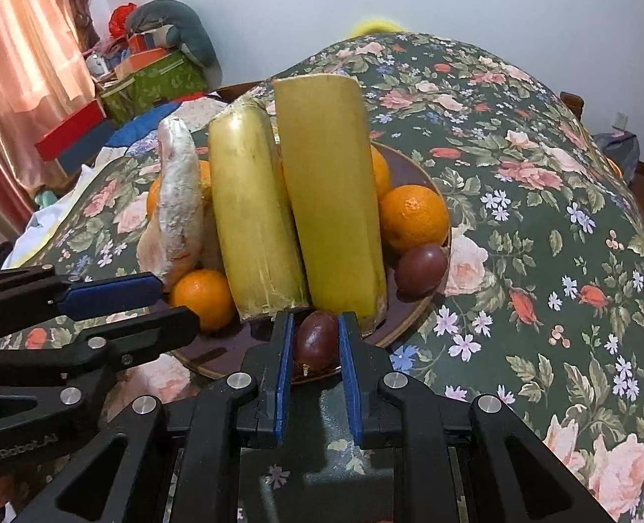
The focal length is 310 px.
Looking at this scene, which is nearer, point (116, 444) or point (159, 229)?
point (116, 444)

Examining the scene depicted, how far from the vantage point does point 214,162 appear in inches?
5.36

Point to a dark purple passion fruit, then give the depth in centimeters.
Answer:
(317, 341), 11.2 centimeters

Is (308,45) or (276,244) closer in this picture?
(276,244)

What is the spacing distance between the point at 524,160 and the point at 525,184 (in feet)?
0.18

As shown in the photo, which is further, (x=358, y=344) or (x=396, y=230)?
(x=396, y=230)

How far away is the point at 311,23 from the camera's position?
3.593ft

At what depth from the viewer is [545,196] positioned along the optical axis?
0.572 feet

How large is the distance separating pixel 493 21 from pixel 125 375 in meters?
1.49

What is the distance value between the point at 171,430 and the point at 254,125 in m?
0.13

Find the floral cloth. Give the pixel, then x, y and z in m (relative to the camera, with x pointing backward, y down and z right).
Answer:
(545, 266), at (-0.150, 0.005, 0.134)

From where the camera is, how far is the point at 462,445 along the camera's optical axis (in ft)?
0.21

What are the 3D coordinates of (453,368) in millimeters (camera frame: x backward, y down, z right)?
(-121, 47, 58)

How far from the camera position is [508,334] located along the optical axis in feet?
0.43

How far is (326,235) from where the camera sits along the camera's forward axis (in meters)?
0.12

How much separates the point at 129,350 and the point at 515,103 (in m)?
0.46

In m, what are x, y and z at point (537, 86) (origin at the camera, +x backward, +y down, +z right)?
(-0.348, -0.277, 0.355)

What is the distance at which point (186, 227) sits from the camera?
0.448 feet

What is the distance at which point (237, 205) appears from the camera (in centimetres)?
13.2
